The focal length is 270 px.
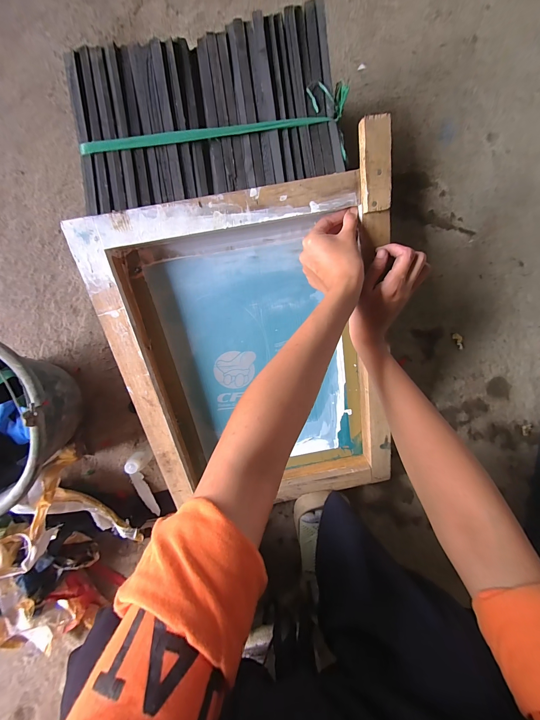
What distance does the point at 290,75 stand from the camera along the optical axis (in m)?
0.35

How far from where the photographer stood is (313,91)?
0.36m

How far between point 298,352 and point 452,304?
443mm

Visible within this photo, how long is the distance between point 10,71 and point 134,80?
1.186 ft

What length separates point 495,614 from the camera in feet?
0.58

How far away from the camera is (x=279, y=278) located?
38.1 cm

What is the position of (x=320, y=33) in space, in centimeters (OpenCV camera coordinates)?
(6.6, -42.7, 35.3)

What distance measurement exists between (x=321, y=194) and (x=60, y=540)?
64.4cm

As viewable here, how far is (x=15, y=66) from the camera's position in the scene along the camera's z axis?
0.49m

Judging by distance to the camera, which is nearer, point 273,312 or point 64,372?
point 273,312

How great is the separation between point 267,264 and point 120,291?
19.0 cm

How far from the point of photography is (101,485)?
1.634 ft

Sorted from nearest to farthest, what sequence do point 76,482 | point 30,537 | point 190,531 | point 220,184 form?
point 190,531
point 220,184
point 30,537
point 76,482

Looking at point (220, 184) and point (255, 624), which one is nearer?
point (220, 184)

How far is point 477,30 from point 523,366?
641 millimetres

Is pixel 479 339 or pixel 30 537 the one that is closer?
pixel 30 537

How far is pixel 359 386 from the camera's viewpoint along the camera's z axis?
452mm

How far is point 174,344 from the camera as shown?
0.40 m

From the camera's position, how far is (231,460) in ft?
0.62

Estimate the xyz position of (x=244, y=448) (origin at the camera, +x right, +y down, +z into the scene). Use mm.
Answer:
(-18, 63, 193)

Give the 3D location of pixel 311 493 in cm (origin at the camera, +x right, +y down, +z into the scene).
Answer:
(7.3, 23.2, 47.1)

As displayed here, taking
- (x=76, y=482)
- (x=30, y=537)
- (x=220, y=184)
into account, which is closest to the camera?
(x=220, y=184)

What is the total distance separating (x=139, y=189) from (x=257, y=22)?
26.3cm
